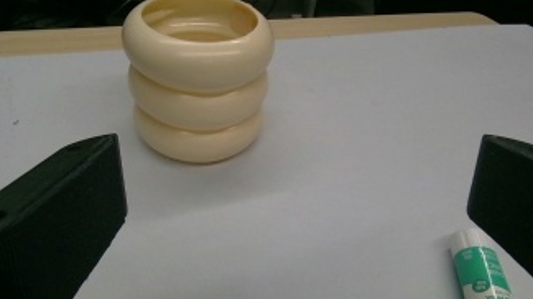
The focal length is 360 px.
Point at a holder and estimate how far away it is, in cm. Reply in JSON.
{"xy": [198, 79], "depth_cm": 21.7}
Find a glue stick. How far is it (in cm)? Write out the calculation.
Pixel: (489, 291)
Endpoints: (462, 297), (505, 281)
Span in pixels = sqrt((505 - 462)^2 + (297 - 281)^2) = 46 px
True span ≈ 2.7 cm
Depth = focal length * true span / span in pixels = 360 * 2.7 / 46 = 21.1 cm
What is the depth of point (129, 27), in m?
0.223
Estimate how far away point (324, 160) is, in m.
0.298
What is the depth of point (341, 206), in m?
0.264
